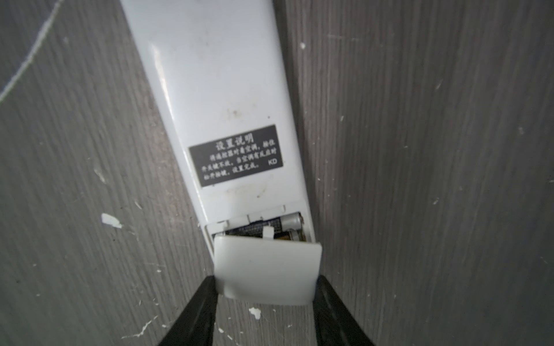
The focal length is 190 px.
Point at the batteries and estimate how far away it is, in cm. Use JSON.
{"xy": [267, 225], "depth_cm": 9.2}
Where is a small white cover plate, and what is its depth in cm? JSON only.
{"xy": [267, 267], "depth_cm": 8.4}
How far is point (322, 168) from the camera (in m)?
0.105
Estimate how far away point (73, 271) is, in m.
0.115
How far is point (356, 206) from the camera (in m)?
0.113
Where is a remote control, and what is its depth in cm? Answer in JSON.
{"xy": [215, 90], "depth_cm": 7.6}
